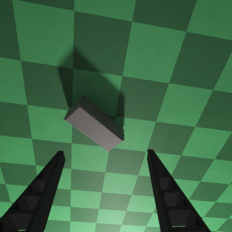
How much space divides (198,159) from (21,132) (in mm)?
222

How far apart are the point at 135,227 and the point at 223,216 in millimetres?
157

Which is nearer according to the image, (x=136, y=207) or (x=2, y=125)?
(x=2, y=125)

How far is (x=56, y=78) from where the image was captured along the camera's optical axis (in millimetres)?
168

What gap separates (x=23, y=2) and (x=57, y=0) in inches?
1.05

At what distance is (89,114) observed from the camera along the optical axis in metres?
0.16

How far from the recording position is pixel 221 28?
143 millimetres

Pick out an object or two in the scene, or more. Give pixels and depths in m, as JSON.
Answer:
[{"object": "block", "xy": [95, 123], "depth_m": 0.170}]

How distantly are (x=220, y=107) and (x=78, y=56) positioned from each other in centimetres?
15.4

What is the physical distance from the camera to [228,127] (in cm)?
19.8

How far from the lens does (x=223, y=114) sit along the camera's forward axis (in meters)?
0.19

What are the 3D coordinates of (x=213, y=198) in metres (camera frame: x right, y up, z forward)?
(0.155, -0.132, 0.275)

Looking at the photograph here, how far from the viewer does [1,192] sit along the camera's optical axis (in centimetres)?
26.6

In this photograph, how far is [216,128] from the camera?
0.20 m

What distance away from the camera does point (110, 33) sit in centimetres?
14.6

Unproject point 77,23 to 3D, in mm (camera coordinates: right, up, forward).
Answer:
(-32, 75, 142)
